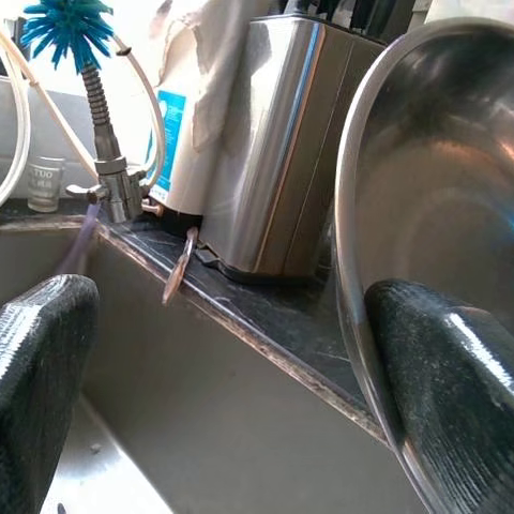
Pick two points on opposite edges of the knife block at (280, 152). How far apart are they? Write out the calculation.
Physical size ≈ 23.1 cm
Edge pixels: (242, 276), (321, 21)
Size in the image = √((321 - 242)² + (276 - 21)²) = 267 px
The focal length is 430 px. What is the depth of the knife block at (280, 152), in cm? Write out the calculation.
Distance = focal length × physical size / size in the image = 430 × 23.1 / 267 = 37.2 cm
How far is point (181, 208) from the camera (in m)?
0.48
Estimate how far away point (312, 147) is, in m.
0.39
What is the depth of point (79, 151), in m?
0.43
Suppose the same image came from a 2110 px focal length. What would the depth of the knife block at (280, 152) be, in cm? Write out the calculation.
Distance = focal length × physical size / size in the image = 2110 × 23.1 / 267 = 182.6 cm
